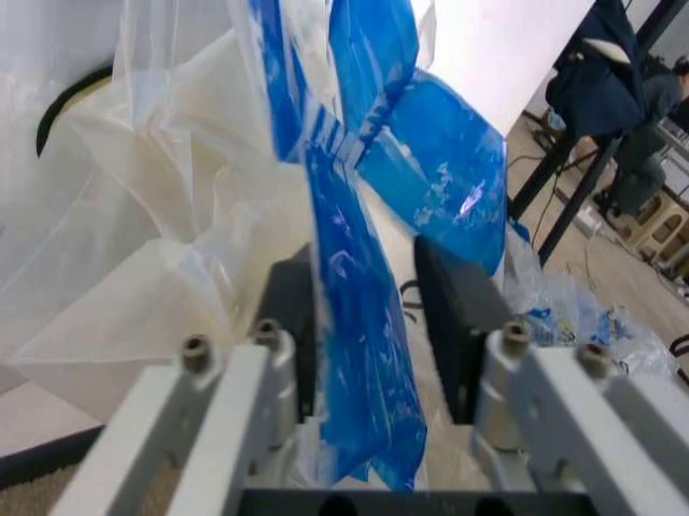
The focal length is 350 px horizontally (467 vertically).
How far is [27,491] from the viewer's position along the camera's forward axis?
42.3cm

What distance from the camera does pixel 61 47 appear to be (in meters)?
0.182

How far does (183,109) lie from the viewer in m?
0.224

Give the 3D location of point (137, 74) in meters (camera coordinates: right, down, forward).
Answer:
(-0.123, -0.084, 0.207)

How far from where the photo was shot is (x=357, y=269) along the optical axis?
121mm

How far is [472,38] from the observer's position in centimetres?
37.7

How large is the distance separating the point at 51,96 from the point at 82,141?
0.023 meters

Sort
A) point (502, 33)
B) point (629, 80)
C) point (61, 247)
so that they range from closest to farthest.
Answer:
point (61, 247), point (502, 33), point (629, 80)

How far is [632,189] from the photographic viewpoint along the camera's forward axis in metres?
3.153

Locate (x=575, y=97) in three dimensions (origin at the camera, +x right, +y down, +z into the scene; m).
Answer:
(0.581, -0.306, 0.865)

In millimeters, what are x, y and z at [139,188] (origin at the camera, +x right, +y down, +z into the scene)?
(-135, -36, 232)

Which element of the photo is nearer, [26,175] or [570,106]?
[26,175]

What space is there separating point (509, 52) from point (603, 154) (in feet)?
2.841

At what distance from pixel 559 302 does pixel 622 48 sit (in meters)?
0.555

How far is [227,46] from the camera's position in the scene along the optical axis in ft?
0.728

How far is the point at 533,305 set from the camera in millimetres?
1034

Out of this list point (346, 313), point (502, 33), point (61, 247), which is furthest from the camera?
point (502, 33)

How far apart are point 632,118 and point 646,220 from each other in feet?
10.274

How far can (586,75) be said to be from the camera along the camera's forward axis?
0.847 metres

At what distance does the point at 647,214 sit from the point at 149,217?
4182 mm

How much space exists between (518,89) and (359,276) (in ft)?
1.557

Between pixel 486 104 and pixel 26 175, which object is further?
pixel 486 104

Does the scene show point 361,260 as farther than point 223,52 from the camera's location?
No
